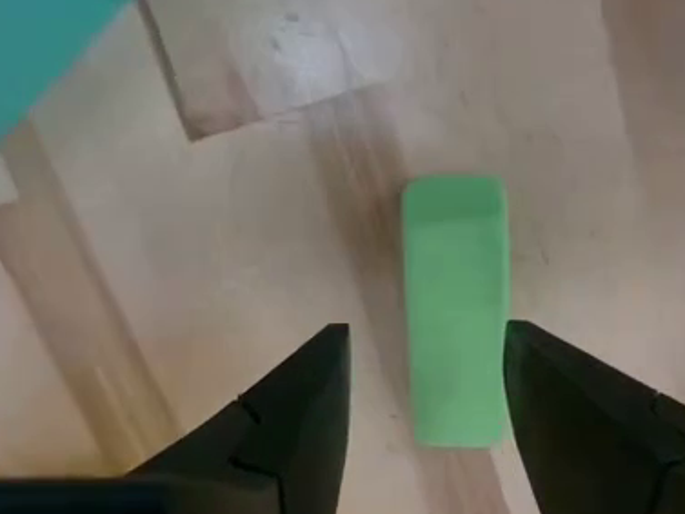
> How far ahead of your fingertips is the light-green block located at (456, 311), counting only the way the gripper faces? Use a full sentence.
Along where the gripper points, the separation between its tips and the light-green block located at (456, 311) is 16 millimetres.
